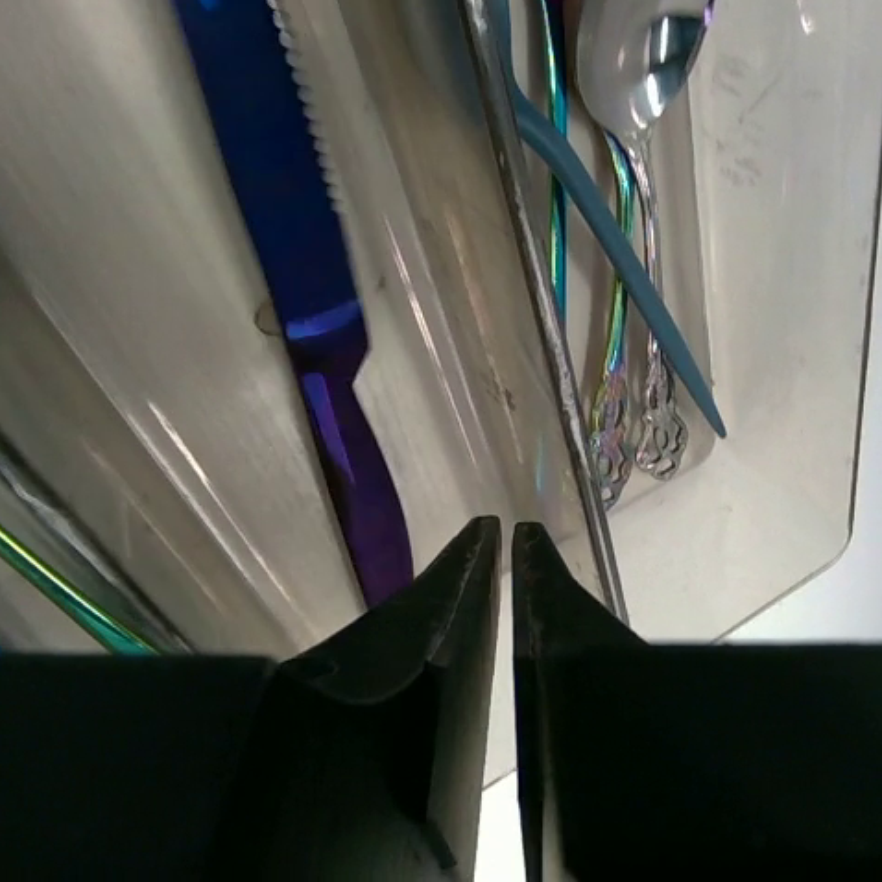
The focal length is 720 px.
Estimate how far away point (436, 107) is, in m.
0.147
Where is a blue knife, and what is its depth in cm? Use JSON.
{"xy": [310, 274], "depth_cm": 15.3}
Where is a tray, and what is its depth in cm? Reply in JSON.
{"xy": [790, 384], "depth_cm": 25.8}
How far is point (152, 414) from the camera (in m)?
0.154
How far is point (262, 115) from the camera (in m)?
0.134
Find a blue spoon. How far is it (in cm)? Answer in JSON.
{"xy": [606, 238], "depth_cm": 17.0}
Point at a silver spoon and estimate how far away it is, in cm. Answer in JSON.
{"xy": [637, 72], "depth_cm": 15.0}
